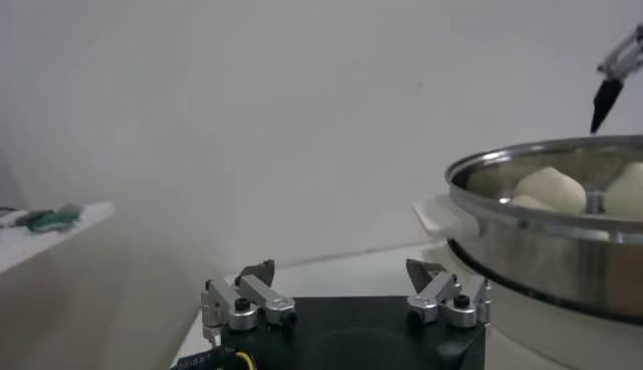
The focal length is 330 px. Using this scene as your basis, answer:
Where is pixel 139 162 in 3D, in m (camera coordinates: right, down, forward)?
(-0.358, -0.050, 0.633)

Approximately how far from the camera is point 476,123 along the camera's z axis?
643 mm

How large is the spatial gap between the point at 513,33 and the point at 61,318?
1084mm

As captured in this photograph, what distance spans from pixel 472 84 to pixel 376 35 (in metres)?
0.21

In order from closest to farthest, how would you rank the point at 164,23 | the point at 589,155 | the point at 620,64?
the point at 620,64 < the point at 589,155 < the point at 164,23

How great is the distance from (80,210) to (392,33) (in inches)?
23.77

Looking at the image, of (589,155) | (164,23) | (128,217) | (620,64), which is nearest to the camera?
(620,64)

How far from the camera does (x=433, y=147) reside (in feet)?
2.14

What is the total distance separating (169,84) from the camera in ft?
1.97

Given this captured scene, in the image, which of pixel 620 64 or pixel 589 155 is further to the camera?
pixel 589 155

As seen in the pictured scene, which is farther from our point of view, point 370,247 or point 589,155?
point 370,247

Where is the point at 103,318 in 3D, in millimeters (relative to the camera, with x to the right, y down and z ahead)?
(-482, 283, 713)

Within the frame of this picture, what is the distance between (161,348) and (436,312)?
779 mm

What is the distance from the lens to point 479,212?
0.924 ft

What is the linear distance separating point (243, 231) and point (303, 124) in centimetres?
25.1

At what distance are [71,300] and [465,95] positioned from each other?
0.91 metres

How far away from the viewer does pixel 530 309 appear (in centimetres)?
25.8

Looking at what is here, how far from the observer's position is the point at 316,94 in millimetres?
616

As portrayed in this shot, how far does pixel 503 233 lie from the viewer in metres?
0.26

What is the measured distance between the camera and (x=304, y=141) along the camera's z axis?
638 mm

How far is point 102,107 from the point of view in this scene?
1.986 feet

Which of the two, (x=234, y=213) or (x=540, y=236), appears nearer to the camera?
(x=540, y=236)

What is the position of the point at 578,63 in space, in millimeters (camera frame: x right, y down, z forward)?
(484, -237, 623)
